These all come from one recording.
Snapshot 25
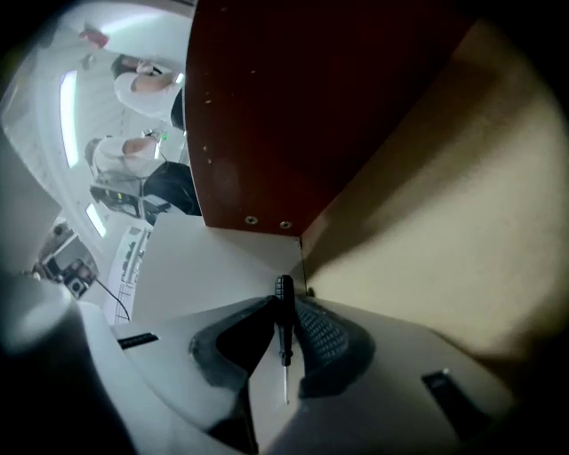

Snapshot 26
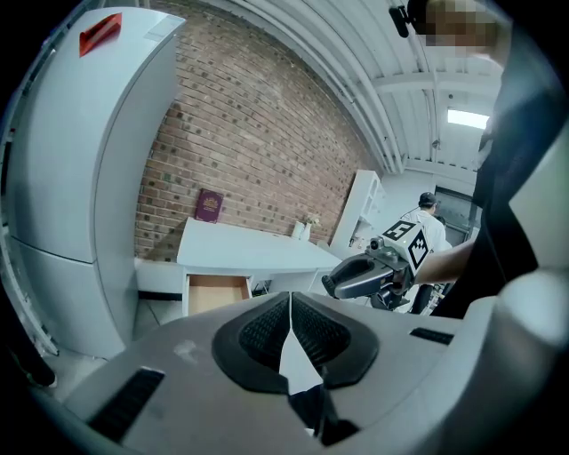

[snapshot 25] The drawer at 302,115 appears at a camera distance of 2.0 in.
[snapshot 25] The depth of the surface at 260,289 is 4.4 in.
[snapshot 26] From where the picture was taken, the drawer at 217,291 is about 24.1 in away.
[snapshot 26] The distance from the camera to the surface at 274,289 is 51.2 in.
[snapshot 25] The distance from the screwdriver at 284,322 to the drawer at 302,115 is 5.5 in.
